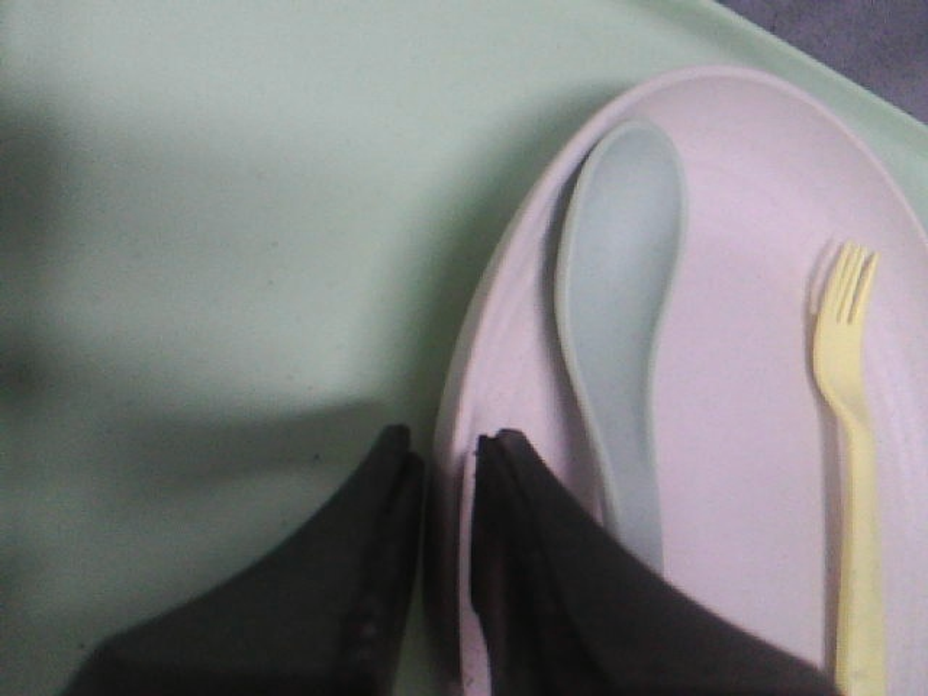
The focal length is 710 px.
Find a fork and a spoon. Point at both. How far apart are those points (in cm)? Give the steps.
Fork: at (838, 326), depth ~ 22.6 cm
Spoon: at (627, 210), depth ~ 16.4 cm
Gap across the image ~ 8.5 cm
Depth gap = 22.6 - 16.4 = 6.2 cm
Straight-line distance = sqrt(gap across the image**2 + depth gap**2) = sqrt(8.5**2 + 6.2**2) = 10.5 cm
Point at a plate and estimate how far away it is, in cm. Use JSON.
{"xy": [785, 184], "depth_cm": 21.2}
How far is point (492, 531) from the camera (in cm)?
10.8
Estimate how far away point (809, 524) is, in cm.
21.2
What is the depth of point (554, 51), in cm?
17.9
